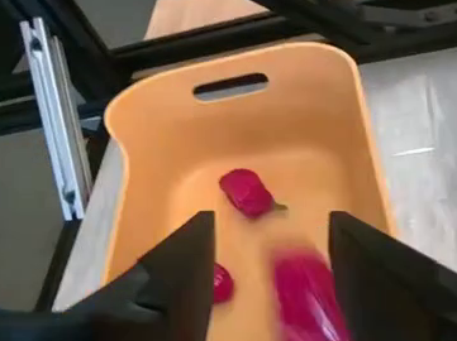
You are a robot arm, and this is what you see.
Does the claw lie to the left of the orange tray at [286, 131] here? Write 1 for yes and 0 for no.
Answer: 1
Is the red pepper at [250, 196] inside the sphere of radius 2.3 inches centered on the gripper fingertips? Write 1 for yes and 0 for no.
Answer: 0
Toward the red pepper, does the orange tray at [286, 131] need to move up or down in the image?
Answer: down
In the direction the gripper is pointing, would moving 12 inches leave the fingertips short of the orange tray at [286, 131]? Write 1 for yes and 0 for no.
Answer: 0
